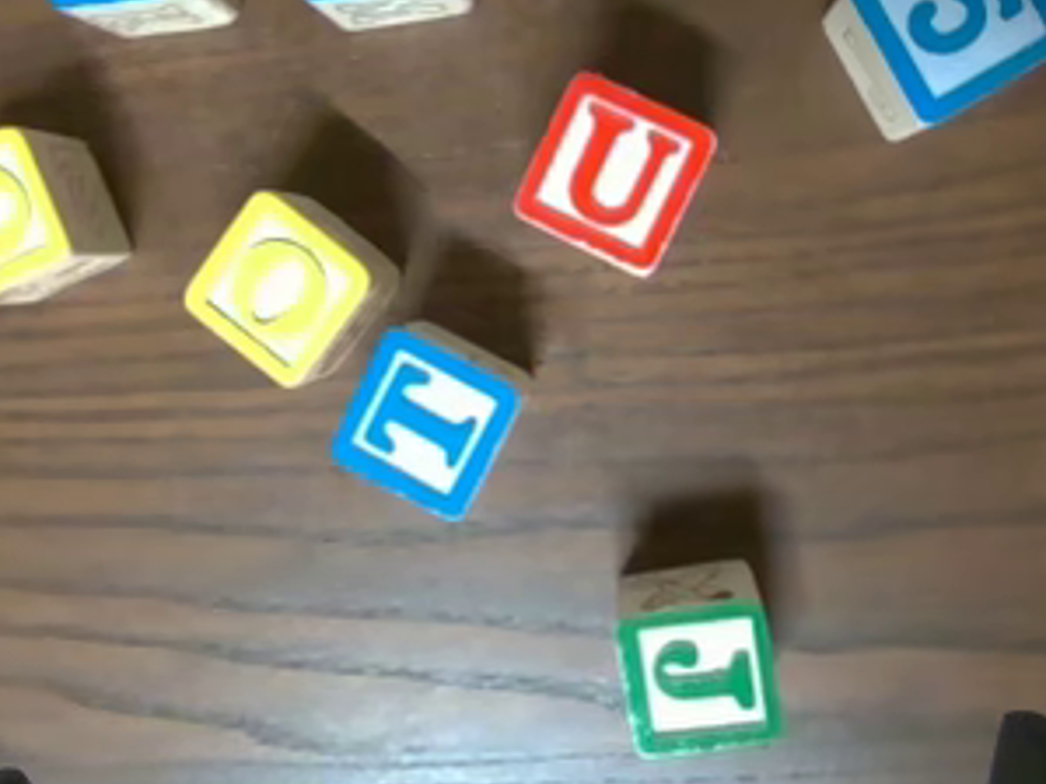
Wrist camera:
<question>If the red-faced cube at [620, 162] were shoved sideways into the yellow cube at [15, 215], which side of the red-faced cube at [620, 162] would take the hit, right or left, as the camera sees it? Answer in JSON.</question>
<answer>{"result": "left"}</answer>
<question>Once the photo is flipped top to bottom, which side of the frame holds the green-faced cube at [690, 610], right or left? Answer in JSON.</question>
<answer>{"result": "right"}</answer>
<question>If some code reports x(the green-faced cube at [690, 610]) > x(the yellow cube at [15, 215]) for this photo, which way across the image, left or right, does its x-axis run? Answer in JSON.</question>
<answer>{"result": "right"}</answer>
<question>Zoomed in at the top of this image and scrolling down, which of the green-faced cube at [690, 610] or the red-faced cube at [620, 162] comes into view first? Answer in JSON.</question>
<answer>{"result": "the red-faced cube"}</answer>
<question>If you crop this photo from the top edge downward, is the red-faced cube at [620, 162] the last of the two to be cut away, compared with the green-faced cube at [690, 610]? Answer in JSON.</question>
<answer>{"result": "no"}</answer>
